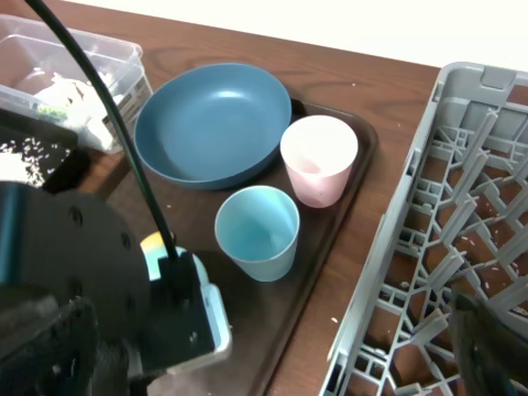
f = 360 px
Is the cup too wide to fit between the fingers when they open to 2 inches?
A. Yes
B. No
A. Yes
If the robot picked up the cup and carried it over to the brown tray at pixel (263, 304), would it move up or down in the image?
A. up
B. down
B. down
